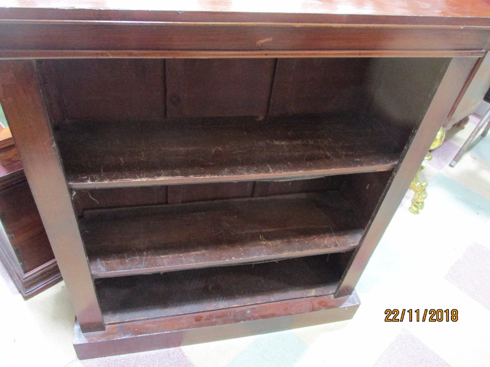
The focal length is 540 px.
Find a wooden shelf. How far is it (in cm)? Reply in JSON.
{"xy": [221, 149], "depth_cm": 145.1}
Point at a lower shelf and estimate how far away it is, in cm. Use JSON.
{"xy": [218, 232], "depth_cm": 166.2}
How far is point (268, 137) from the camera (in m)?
1.51
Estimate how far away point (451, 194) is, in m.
2.60
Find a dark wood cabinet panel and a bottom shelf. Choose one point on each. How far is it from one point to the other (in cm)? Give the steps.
Dark wood cabinet panel: at (219, 87), depth ~ 150.6 cm
Bottom shelf: at (219, 288), depth ~ 183.0 cm
Offset across the image ~ 62.8 cm
Depth offset = 183.0 - 150.6 = 32.4 cm
Straight-line distance = sqrt(offset across the image**2 + depth offset**2) = sqrt(62.8**2 + 32.4**2) = 70.7 cm
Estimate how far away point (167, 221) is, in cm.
167.2
